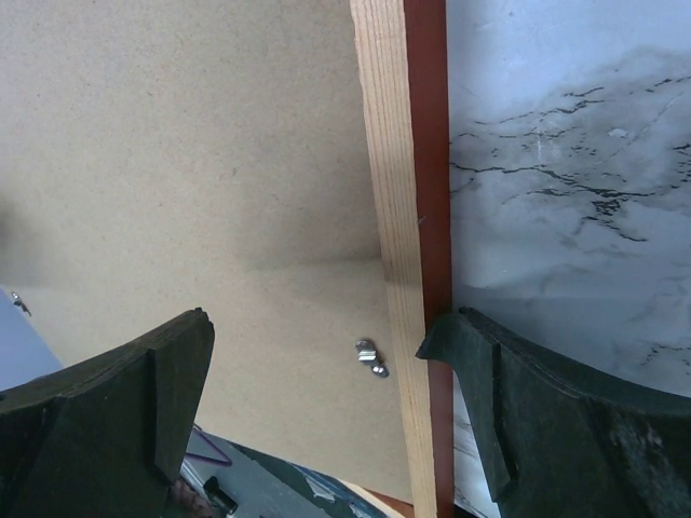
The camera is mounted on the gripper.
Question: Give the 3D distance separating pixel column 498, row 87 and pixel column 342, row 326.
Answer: About 115 mm.

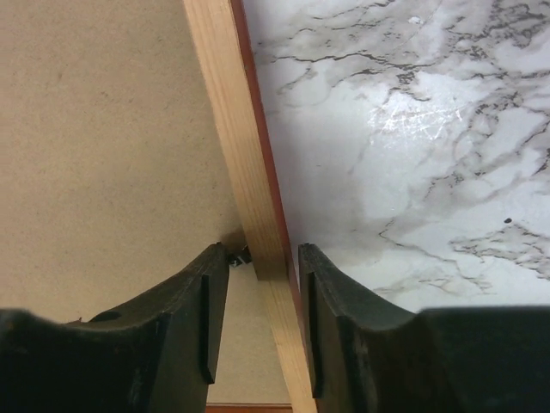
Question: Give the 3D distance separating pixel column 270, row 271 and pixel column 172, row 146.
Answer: About 66 mm.

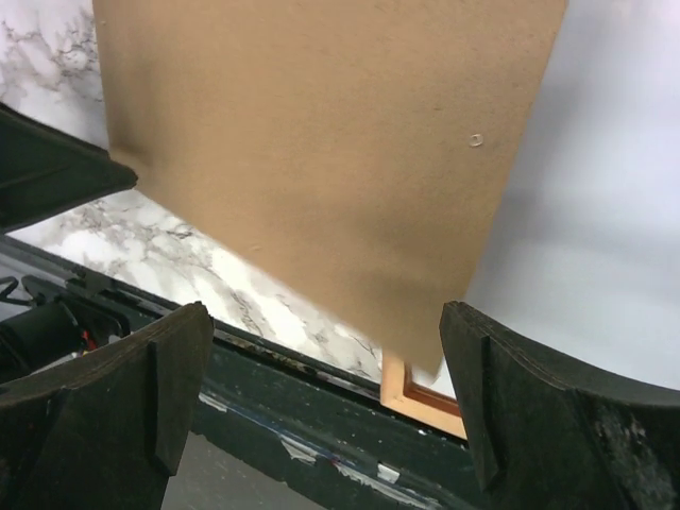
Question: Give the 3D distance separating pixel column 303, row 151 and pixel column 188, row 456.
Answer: About 387 mm.

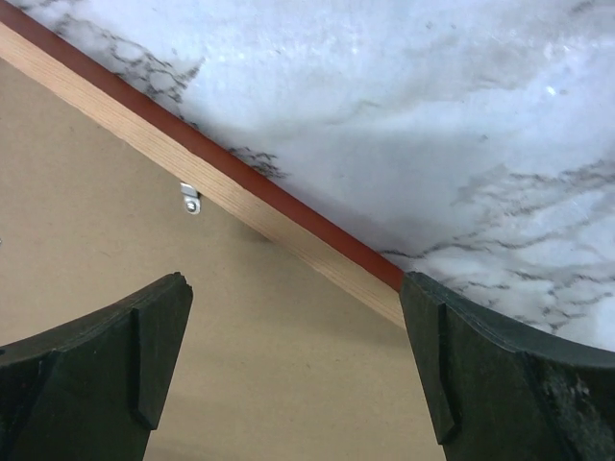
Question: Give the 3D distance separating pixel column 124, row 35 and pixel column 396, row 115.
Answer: About 118 mm.

